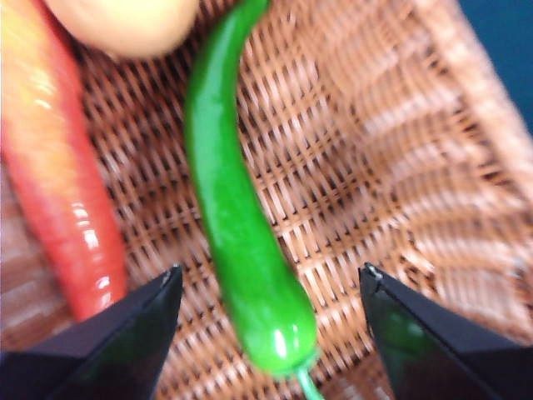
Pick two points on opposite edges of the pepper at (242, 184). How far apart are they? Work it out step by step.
True size ≈ 14.9 cm
Edge pixels: (219, 23), (271, 375)
Apparent size = sqrt((271 - 219)^2 + (375 - 23)^2) = 356 px
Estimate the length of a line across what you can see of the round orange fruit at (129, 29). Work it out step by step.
True size ≈ 4.7 cm
Edge pixels: (67, 29), (190, 29)
Apparent size = 190 - 67 = 123 px
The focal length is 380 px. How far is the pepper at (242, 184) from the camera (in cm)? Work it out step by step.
Depth = focal length * true size / apparent size = 380 * 14.9 / 356 = 15.9 cm
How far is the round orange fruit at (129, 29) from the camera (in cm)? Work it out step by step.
Depth = focal length * true size / apparent size = 380 * 4.7 / 123 = 14.5 cm
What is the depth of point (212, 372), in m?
0.173
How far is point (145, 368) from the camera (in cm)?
8.6
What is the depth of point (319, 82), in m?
0.181
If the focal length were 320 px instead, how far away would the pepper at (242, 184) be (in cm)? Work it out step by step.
Depth = focal length * true size / apparent size = 320 * 14.9 / 356 = 13.4 cm
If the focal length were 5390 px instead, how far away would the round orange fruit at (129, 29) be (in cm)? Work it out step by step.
Depth = focal length * true size / apparent size = 5390 * 4.7 / 123 = 206.0 cm
